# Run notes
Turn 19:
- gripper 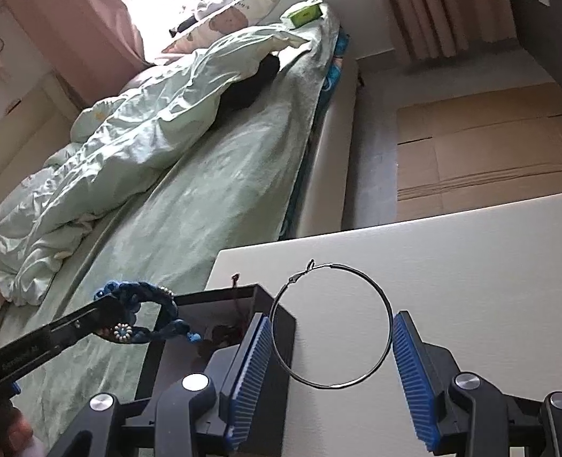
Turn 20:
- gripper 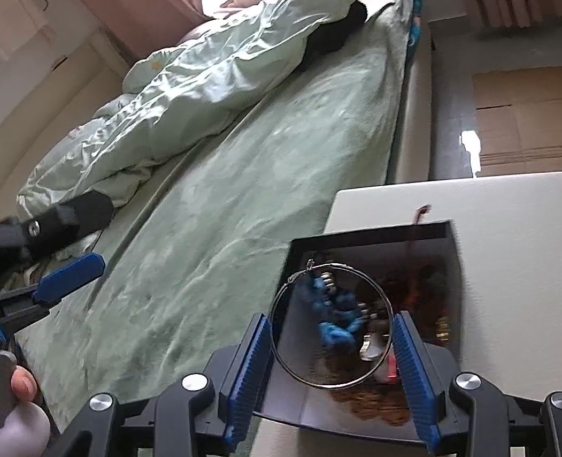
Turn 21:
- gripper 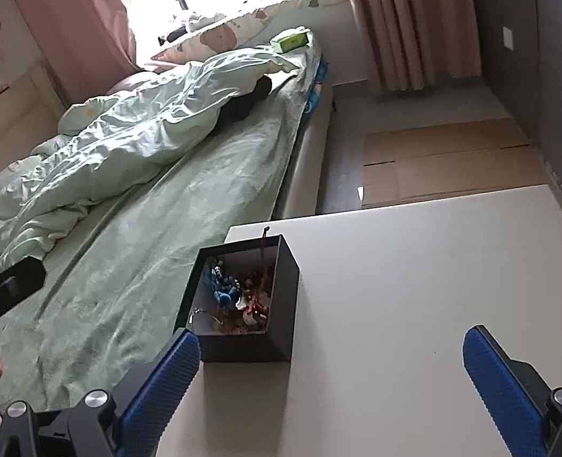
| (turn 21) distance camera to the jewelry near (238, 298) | 0.341 metres |
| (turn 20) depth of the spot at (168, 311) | 0.361 metres |
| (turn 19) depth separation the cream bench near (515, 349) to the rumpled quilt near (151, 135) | 0.540 metres |
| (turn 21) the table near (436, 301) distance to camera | 0.287 metres |
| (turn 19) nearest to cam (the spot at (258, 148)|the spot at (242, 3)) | the spot at (258, 148) |
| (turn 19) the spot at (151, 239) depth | 0.515 metres |
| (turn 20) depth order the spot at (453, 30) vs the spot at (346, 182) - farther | the spot at (453, 30) |
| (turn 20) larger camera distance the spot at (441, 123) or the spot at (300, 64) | the spot at (441, 123) |
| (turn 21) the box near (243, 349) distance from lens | 0.297 metres |
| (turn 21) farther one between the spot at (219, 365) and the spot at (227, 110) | the spot at (227, 110) |
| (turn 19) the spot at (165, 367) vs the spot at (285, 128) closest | the spot at (165, 367) |
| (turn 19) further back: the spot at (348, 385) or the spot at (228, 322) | the spot at (228, 322) |
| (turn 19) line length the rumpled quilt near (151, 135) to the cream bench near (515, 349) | 0.760 metres |
